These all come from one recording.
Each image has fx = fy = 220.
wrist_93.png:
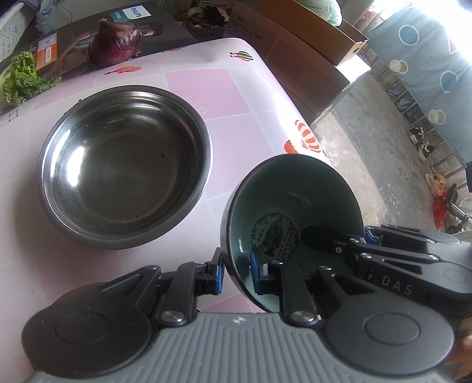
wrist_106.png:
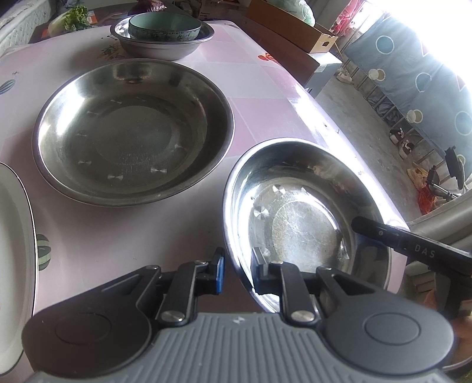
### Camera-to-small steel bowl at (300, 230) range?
0.202 m

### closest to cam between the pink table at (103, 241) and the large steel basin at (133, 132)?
the pink table

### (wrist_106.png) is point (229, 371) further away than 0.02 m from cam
yes

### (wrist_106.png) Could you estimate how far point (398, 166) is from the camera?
1.476 m

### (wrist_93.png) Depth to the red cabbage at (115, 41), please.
0.252 m

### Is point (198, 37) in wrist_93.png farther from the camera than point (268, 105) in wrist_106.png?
yes

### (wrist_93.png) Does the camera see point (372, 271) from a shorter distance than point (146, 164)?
yes

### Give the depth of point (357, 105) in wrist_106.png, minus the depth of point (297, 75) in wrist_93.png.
1.005 m

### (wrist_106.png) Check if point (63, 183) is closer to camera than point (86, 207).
yes

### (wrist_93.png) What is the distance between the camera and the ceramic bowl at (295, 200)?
0.178 m

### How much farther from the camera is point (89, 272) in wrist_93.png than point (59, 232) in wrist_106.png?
0.032 m

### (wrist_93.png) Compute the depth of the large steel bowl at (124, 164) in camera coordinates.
0.206 m

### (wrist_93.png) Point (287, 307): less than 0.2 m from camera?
yes

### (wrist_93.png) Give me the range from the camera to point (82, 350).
0.038 m

